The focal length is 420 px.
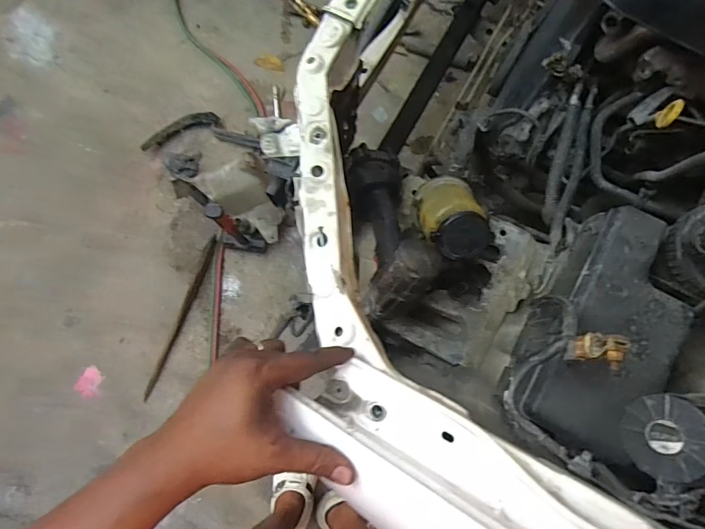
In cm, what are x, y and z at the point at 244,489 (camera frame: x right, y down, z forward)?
(-31.6, 66.1, 124.5)

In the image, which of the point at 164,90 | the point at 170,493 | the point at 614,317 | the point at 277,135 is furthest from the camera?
the point at 164,90

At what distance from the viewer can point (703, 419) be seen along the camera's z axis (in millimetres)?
325

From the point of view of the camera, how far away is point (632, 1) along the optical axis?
431mm

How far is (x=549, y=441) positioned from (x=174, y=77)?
1543 mm

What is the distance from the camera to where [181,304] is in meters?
1.28

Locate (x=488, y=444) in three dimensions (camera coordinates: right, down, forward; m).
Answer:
(0.107, 0.142, 0.334)

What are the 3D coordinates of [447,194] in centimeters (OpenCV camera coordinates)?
(12.2, -9.0, 54.4)

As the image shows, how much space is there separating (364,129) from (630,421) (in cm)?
119.9

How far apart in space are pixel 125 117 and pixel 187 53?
307mm

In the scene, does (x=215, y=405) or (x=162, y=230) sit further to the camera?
(x=162, y=230)

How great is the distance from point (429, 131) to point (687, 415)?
121.5cm

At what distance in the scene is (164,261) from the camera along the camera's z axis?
1.35m

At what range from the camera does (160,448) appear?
30.6 cm

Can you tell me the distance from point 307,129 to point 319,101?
3.6cm

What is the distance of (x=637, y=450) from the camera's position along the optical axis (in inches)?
13.89

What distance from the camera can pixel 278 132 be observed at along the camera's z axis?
1.766 feet

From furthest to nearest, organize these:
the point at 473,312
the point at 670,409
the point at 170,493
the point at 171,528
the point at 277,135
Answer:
the point at 171,528 > the point at 473,312 > the point at 277,135 > the point at 670,409 > the point at 170,493

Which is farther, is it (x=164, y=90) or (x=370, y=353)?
(x=164, y=90)

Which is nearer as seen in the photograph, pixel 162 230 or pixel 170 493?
pixel 170 493

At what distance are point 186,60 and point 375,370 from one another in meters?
1.46

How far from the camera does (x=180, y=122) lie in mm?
1382

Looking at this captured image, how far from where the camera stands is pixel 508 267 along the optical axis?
63.2cm
